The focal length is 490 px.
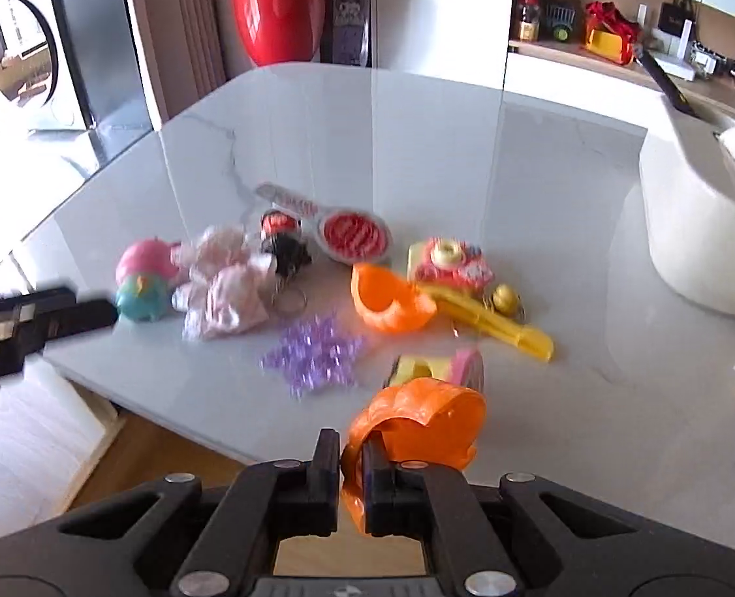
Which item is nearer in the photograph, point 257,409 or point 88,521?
point 88,521

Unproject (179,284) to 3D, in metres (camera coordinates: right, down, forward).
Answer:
(-0.129, -0.011, 0.316)

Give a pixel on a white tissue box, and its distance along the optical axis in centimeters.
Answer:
[719, 238], 27.5 centimeters

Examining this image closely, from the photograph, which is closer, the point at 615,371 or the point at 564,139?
the point at 615,371

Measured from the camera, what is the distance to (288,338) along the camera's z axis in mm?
300

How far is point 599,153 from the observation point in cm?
48.8

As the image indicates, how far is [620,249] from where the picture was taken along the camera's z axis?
37.2 centimetres

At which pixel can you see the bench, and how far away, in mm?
(536,160), 464 mm

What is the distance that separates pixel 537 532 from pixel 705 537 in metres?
0.241

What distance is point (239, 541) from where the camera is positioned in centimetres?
6.4

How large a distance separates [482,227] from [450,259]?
80mm

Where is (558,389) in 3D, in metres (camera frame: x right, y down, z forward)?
(0.118, 0.055, 0.279)

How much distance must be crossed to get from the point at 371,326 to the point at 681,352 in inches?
8.95

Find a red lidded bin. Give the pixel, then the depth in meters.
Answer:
(277, 10), 1.019 meters

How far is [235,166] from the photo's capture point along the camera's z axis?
453 mm

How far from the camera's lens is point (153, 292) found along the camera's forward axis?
0.998ft

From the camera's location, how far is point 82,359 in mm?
290

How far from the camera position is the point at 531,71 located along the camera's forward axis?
4.120 ft

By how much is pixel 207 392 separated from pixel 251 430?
0.130 feet
